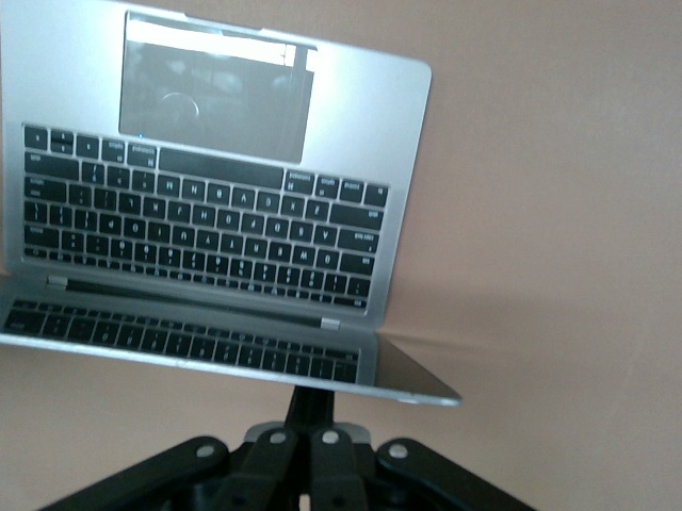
Which of the two, the spot at column 305, row 378 or the spot at column 406, row 473, is further from the camera?
[a] the spot at column 305, row 378
[b] the spot at column 406, row 473
Answer: a
How far off is the spot at column 351, row 78 from the spot at column 442, row 266?
[a] 11.6 cm
[b] 8.3 cm
[c] 16.3 cm
Answer: c
Find the depth of the spot at column 597, row 188.
[a] 14.8 cm
[b] 9.9 cm
[c] 32.9 cm
[d] 22.1 cm
Answer: c
Length of the straight line joining the spot at column 350, row 233 and the spot at column 406, row 473?
[a] 23.6 cm
[b] 39.4 cm
[c] 14.1 cm
Answer: a
